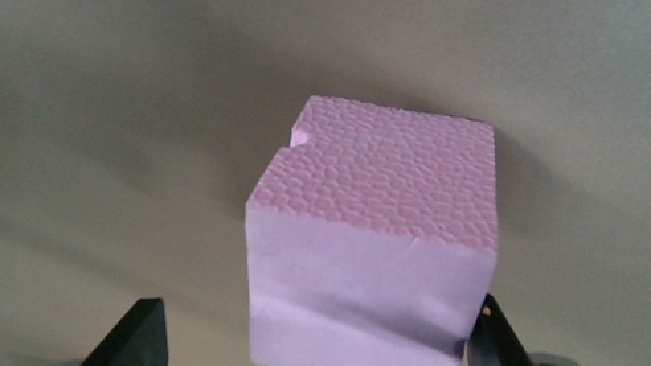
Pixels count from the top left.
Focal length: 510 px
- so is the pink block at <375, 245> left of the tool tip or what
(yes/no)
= No.
